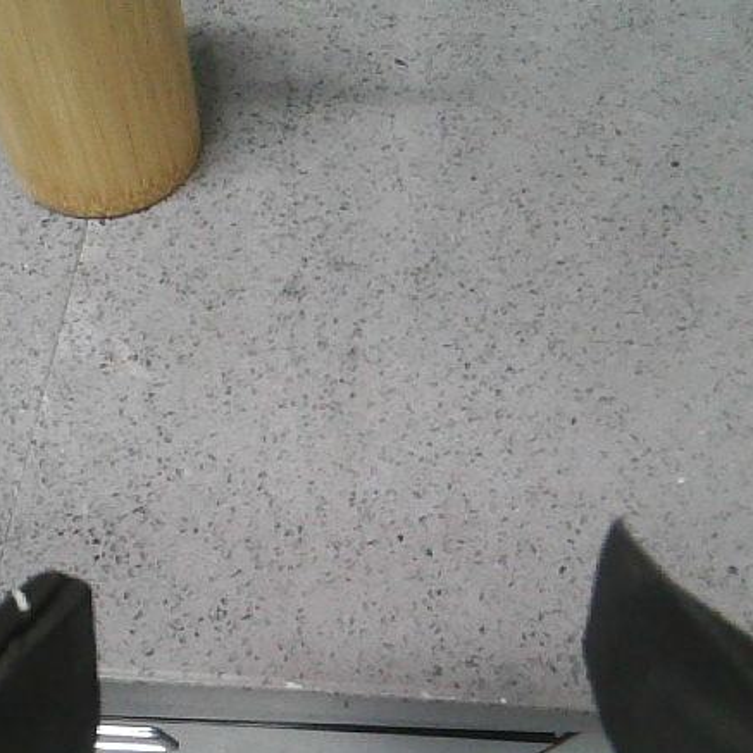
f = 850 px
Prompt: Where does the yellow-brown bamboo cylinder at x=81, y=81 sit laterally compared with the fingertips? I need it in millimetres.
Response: 83 mm left, roughly.

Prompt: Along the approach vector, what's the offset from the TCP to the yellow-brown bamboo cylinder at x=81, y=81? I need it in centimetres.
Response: 20.2 cm along the approach axis.

